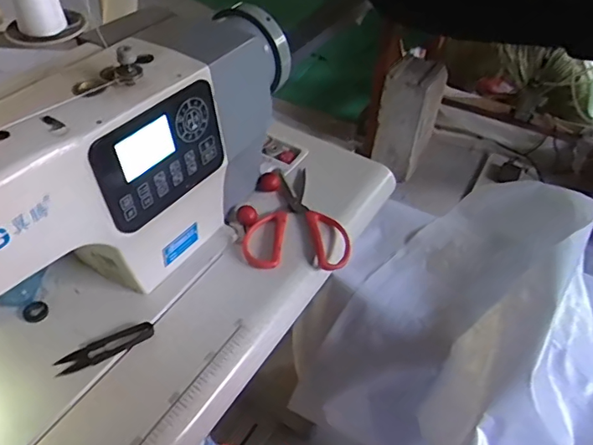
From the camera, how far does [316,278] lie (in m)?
0.630

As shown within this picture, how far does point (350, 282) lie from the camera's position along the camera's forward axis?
0.903 m

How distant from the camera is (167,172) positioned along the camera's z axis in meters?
0.512

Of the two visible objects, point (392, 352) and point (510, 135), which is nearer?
point (392, 352)

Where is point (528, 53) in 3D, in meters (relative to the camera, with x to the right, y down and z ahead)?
(0.791, -0.574, 1.758)

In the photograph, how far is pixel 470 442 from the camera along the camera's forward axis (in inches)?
27.11

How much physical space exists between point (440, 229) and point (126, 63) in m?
0.688

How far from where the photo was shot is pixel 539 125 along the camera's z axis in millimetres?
1748

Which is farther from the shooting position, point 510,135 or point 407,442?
point 510,135

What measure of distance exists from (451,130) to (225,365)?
1.661 meters

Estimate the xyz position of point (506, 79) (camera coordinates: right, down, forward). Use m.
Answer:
(0.806, -0.548, 1.984)

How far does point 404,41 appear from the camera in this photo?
196.1 centimetres

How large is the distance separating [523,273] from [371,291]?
0.249 m

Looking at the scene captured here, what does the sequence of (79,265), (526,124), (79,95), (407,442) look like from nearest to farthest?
1. (79,95)
2. (79,265)
3. (407,442)
4. (526,124)

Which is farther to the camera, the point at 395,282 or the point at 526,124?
the point at 526,124

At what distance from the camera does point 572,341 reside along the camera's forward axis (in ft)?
2.510

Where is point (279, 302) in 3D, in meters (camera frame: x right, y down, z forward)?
(-0.020, 0.091, 0.590)

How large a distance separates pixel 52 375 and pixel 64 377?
0.014m

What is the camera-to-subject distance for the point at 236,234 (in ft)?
2.173

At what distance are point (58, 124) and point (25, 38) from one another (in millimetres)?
504

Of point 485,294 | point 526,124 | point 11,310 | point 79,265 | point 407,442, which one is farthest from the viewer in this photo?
point 526,124

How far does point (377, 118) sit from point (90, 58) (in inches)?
53.90

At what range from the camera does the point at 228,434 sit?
120.7cm
